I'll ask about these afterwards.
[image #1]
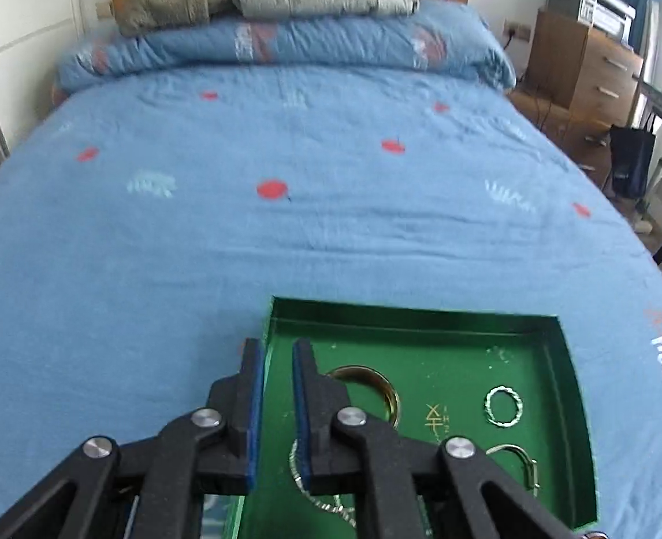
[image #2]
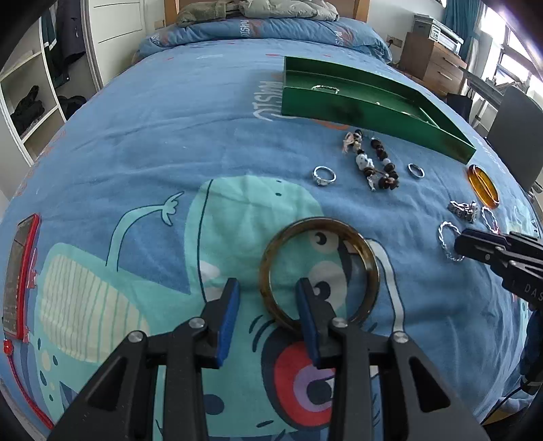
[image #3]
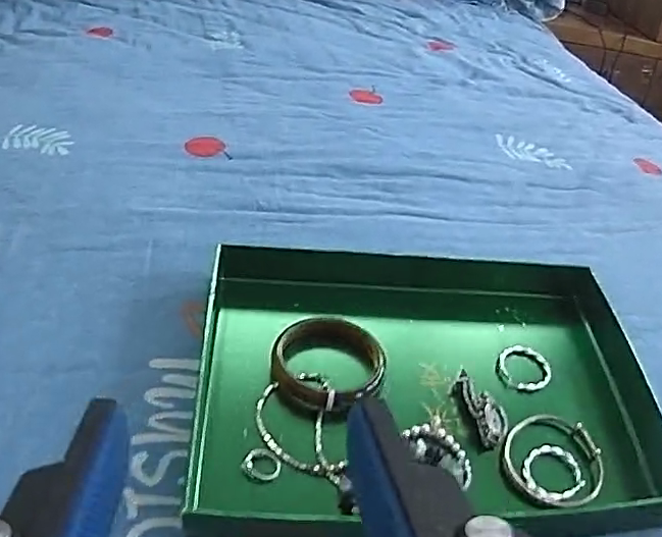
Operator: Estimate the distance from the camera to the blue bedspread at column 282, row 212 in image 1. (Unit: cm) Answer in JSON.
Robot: {"estimate_cm": 43.6}
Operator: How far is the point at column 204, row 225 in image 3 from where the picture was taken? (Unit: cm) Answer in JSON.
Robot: {"estimate_cm": 51.6}
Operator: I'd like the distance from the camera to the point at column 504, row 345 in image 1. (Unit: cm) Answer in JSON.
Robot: {"estimate_cm": 32.6}
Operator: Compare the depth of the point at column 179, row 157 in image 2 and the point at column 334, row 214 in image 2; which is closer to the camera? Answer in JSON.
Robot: {"estimate": "point at column 334, row 214 in image 2"}
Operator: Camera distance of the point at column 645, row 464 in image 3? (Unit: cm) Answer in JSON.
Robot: {"estimate_cm": 36.7}
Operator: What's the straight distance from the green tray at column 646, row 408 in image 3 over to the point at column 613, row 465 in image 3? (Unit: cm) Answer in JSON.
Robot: {"estimate_cm": 4.5}
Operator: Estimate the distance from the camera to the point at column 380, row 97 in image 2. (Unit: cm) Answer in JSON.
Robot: {"estimate_cm": 28.1}
